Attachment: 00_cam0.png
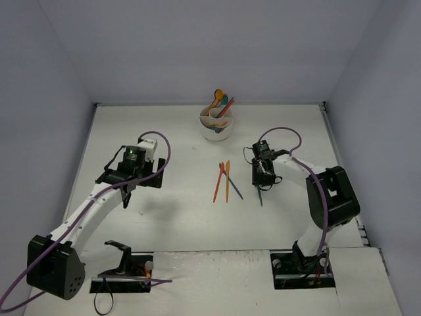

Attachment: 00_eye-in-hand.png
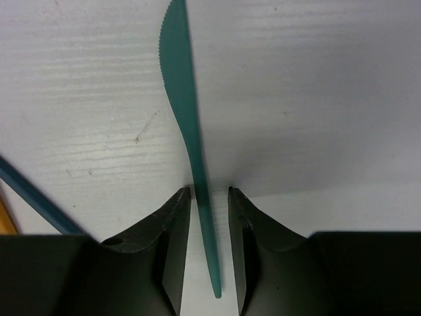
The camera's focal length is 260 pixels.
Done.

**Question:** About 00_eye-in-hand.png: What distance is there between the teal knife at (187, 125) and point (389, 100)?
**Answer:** approx. 9.7 centimeters

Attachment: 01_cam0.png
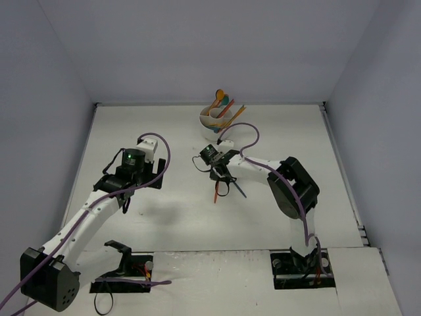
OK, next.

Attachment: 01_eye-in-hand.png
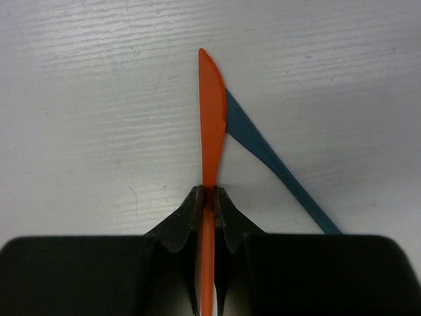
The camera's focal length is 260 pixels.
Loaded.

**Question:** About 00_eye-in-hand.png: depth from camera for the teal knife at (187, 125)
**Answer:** approx. 12.9 centimeters

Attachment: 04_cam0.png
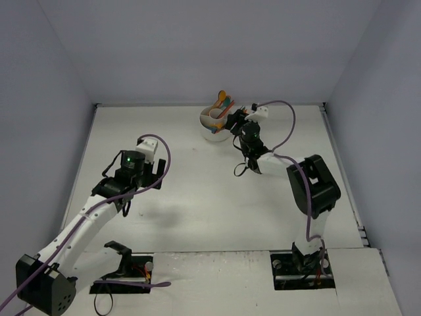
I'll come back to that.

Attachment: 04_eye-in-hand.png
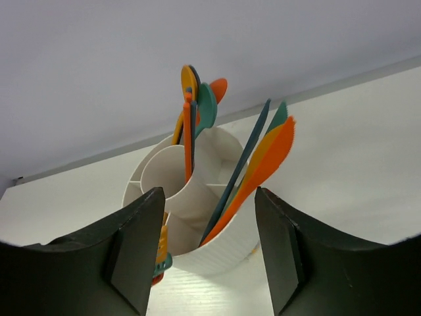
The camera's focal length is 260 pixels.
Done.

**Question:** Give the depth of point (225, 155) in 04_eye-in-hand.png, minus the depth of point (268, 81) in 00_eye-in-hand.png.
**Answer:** 18.6 centimeters

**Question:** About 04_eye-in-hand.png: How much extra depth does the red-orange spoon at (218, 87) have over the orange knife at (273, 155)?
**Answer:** approx. 8.1 centimeters

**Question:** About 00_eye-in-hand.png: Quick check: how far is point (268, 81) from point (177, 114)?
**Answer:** approx. 4.6 centimeters

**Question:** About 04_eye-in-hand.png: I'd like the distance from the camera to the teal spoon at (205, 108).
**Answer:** approx. 24.5 centimeters

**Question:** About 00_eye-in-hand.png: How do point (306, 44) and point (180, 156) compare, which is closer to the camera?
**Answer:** point (306, 44)

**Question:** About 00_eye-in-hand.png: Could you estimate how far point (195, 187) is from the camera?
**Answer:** approx. 14.6 centimeters

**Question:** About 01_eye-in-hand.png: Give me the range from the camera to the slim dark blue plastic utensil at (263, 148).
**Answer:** approx. 14.1 centimeters

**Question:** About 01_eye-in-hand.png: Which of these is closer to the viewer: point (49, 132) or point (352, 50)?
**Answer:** point (352, 50)

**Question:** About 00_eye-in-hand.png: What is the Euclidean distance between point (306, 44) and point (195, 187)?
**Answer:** approx. 8.9 centimeters

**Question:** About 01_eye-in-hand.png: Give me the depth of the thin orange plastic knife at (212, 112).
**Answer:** approx. 13.6 centimeters

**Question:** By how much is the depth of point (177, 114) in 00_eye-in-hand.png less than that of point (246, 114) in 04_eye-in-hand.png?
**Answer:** 30.8 centimeters

